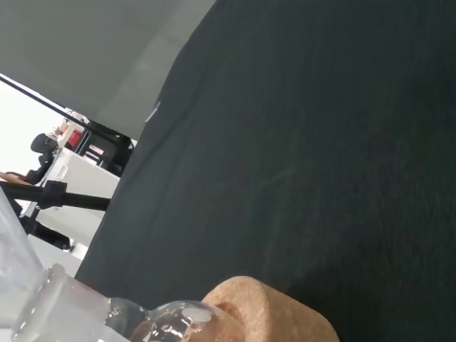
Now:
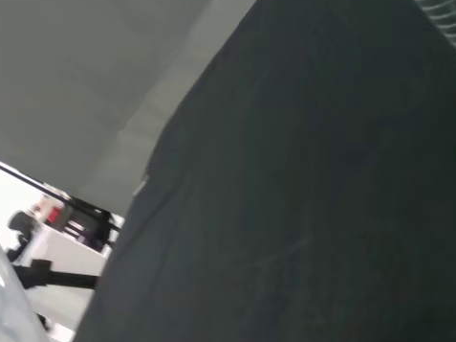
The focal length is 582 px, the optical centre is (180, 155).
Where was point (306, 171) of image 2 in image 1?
[297, 104]
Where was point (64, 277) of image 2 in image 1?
[79, 199]
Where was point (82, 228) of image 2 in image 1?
[102, 152]
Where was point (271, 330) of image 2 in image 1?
[249, 251]
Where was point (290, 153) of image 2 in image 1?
[285, 87]
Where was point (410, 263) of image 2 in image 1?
[370, 194]
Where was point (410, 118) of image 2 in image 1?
[392, 57]
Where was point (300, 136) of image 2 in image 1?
[296, 70]
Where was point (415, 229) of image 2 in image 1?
[379, 163]
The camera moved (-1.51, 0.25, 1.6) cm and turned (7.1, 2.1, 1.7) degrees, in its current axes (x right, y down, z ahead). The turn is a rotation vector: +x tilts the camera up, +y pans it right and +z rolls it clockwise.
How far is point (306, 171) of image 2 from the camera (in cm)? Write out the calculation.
Same point in image 1: (297, 104)
Lens distortion: small
With the camera's turn undone = (297, 104) rotated by (-7.1, -2.1, -1.7) degrees = (274, 173)
Parallax in x = 274 - 306 = -32 px
Pixels from centre = 274 - 180 = 94 px
Depth = (focal length * move right - pixels from centre * move ahead) / parallax = (582 * (-1.51) - 94 * 1.6) / (-32) = (-878.82 - 150.4) / (-32) = -1029.22 / (-32) = 32.2 cm
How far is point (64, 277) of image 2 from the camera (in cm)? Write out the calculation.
Same point in image 1: (79, 199)
Lens distortion: small
With the camera's turn undone = (79, 199) rotated by (-7.1, -2.1, -1.7) degrees = (57, 277)
Parallax in x = 57 - 64 = -7 px, too small to triangulate
Depth by eye: about 81.6 cm
